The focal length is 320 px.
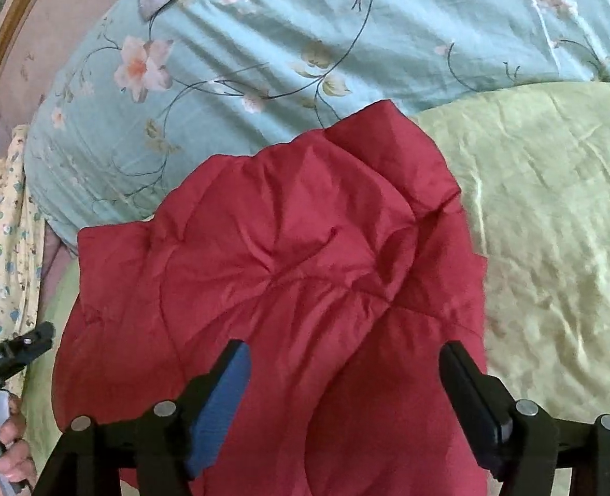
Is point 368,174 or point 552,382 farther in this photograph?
point 368,174

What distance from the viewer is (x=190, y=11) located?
29.7cm

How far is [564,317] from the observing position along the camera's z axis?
0.502 ft

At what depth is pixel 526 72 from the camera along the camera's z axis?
0.265 meters

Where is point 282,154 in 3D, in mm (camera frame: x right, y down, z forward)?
(-17, -68, 228)

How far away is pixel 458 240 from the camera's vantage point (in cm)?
17.5

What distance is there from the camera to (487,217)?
0.756 feet

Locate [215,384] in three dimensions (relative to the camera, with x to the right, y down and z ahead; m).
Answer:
(-0.027, 0.039, 0.085)

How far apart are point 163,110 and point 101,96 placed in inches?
4.90

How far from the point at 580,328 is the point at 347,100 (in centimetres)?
33.1

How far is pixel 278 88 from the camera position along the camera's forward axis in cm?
35.4

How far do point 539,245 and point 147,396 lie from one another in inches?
11.55

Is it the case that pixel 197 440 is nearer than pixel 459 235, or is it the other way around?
pixel 197 440

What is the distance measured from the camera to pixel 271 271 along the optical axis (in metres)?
0.209

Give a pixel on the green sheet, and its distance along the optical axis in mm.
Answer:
(595, 267), 152 mm

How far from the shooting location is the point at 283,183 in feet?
0.709

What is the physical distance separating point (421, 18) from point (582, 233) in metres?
0.274
